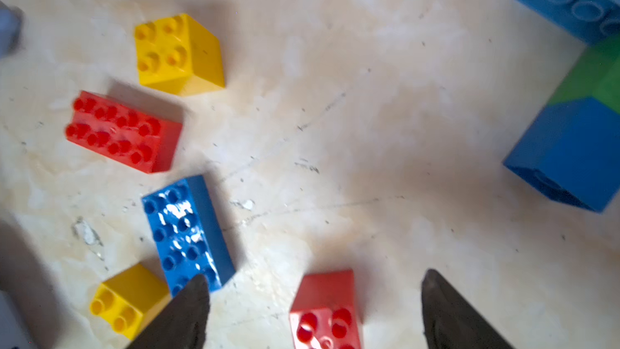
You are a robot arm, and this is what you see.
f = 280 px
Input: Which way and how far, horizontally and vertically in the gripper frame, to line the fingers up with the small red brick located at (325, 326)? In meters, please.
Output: The in-plane displacement from the gripper axis to the small red brick located at (325, 326) amounts to 0.007 metres right and 0.046 metres down.
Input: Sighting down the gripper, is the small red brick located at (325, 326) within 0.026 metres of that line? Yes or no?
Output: no
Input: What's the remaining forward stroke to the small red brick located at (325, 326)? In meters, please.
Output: Only counting the approach direction, the small red brick located at (325, 326) is forward of the fingertip plane by 0.017 metres.
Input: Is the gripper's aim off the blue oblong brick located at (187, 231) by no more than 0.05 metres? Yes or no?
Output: no
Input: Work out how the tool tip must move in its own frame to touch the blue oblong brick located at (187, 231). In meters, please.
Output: The fingertips will meet the blue oblong brick located at (187, 231) after a gripper-frame move of 0.071 metres left, 0.030 metres down and 0.057 metres forward.
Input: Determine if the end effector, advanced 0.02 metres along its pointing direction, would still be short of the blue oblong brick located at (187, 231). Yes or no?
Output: yes
